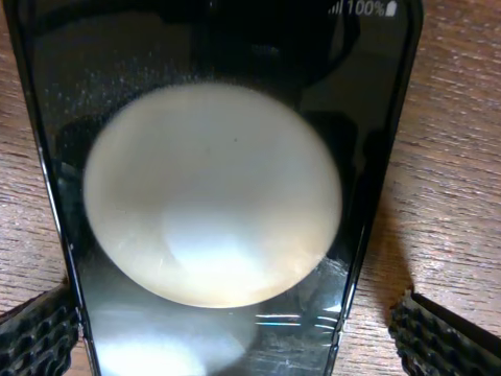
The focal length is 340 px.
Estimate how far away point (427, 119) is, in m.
0.074
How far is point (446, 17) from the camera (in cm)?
6.5
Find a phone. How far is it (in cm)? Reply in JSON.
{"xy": [318, 52], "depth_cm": 6.6}
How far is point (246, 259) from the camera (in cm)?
8.3
